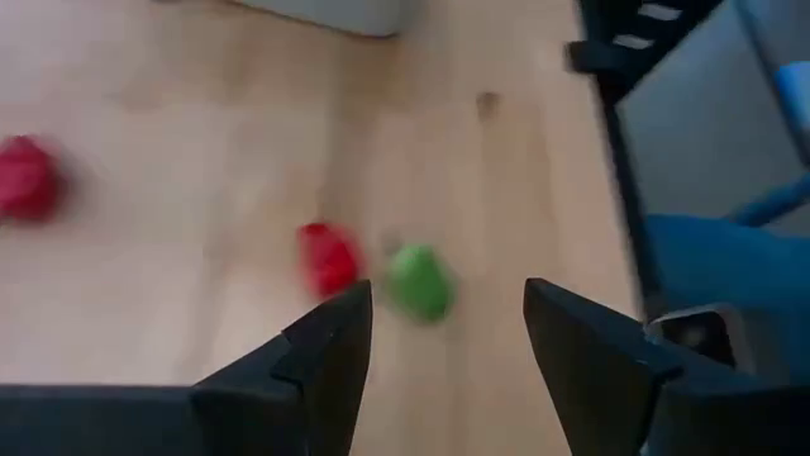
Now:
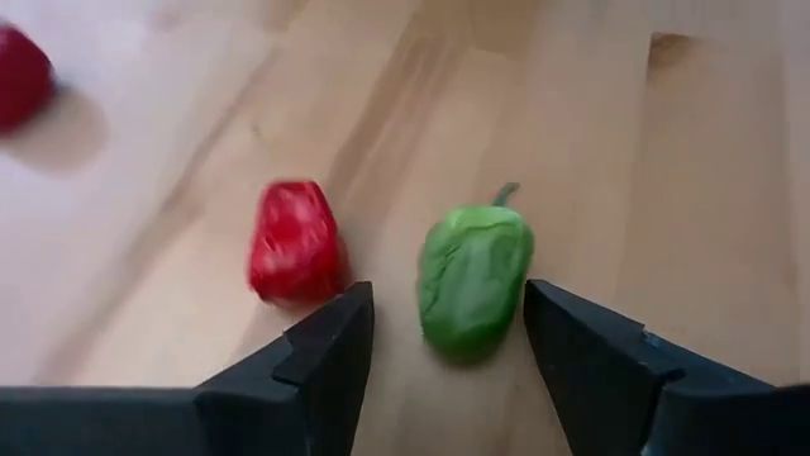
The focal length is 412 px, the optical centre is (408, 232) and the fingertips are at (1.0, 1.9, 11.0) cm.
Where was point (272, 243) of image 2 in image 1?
[322, 264]
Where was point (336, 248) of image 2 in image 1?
[350, 260]
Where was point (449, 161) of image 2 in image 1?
[387, 194]
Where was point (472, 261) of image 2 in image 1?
[420, 270]
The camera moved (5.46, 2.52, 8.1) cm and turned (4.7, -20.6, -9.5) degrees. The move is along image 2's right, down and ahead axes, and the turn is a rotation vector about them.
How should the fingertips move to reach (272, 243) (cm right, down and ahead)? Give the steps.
Match in image 1: (322, 264)
Lens distortion: small
Without the rotation = (322, 264) rotated by (-4.7, 20.6, 9.5) degrees = (464, 296)
Parallax in x = 464 − 272 = 192 px
Pixels from centre = 464 − 408 = 56 px
Depth = (focal length × move right − pixels from centre × move ahead) / parallax = (412 × 5.46 − 56 × 8.1) / 192 = (2249.52 − 453.6) / 192 = 1795.92 / 192 = 9.4 cm
Right of the camera = (x − centre x) × depth / focal length = (272 − 408) × 9.4 / 412 = -3.1 cm
Down from the camera = (y − centre y) × depth / focal length = (243 − 232) × 9.4 / 412 = 0.3 cm
Offset = (right, down, depth) − fingertips = (-3.1, 0.3, 9.4) − (1.0, 1.9, 11.0) = (-4.1, -1.6, -1.6) cm
Is that point where the fingertips would close? no
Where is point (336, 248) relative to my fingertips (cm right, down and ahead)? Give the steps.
Match in image 1: (350, 260)
Lens distortion: small
Without the rotation = (350, 260) rotated by (-4.7, 20.6, 9.5) degrees = (493, 297)
Parallax in x = 493 − 336 = 157 px
Pixels from centre = 493 − 408 = 85 px
Depth = (focal length × move right − pixels from centre × move ahead) / parallax = (412 × 5.46 − 85 × 8.1) / 157 = (2249.52 − 688.5) / 157 = 1561.02 / 157 = 9.9 cm
Right of the camera = (x − centre x) × depth / focal length = (336 − 408) × 9.9 / 412 = -1.7 cm
Down from the camera = (y − centre y) × depth / focal length = (248 − 232) × 9.9 / 412 = 0.4 cm
Offset = (right, down, depth) − fingertips = (-1.7, 0.4, 9.9) − (1.0, 1.9, 11.0) = (-2.7, -1.5, -1.1) cm
Is that point where the fingertips would close? maybe
